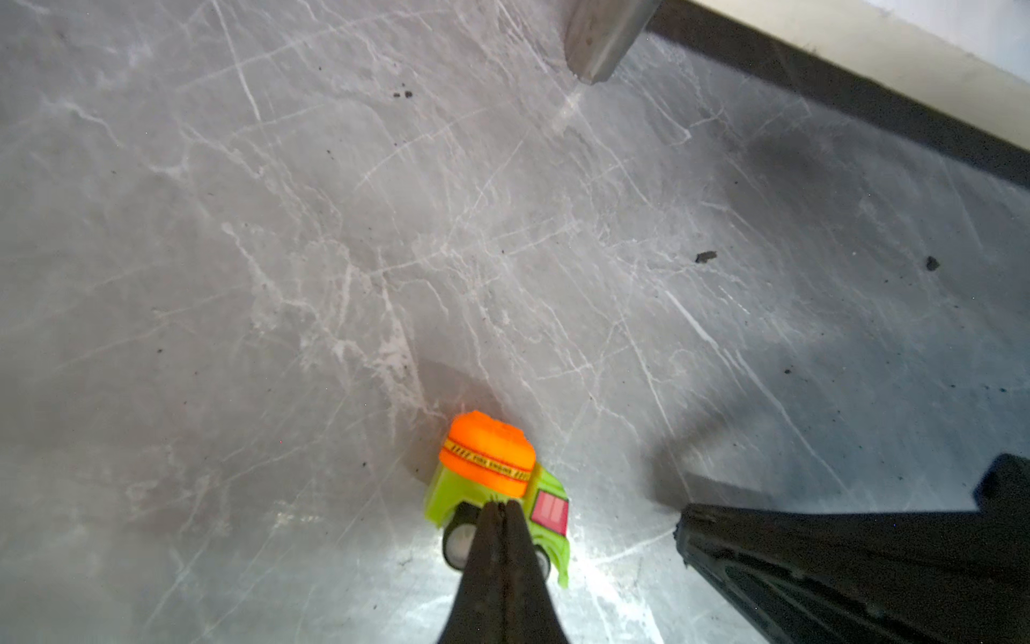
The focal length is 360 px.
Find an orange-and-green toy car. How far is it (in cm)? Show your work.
Pixel: (488, 468)
Opposite edges: (430, 484), (568, 507)
Span in the image = √((568 − 430)² + (507 − 484)²) = 140 px
Real span ≈ 4.4 cm
Depth = focal length × real span / span in the image = 360 × 4.4 / 140 = 11.3 cm
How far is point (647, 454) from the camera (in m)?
0.146
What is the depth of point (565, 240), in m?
0.144
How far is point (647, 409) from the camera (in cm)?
14.7
